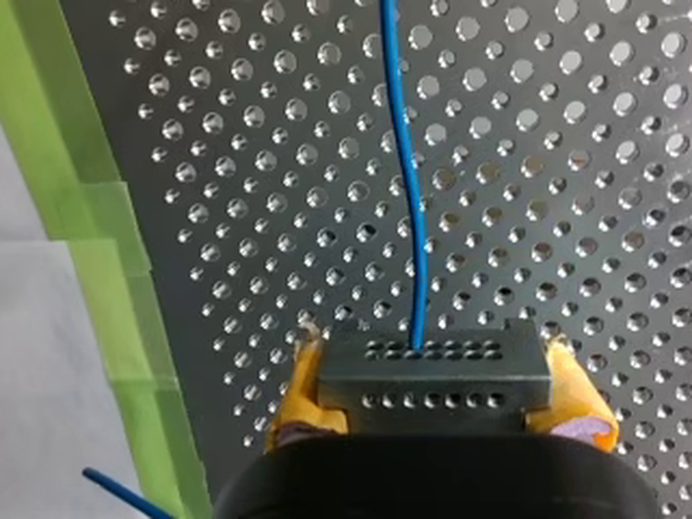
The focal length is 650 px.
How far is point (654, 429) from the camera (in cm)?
33.0
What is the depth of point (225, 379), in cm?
35.0
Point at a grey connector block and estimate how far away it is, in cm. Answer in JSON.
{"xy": [459, 388], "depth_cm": 11.5}
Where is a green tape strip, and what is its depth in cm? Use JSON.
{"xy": [16, 31], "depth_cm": 29.2}
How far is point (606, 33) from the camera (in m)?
0.263
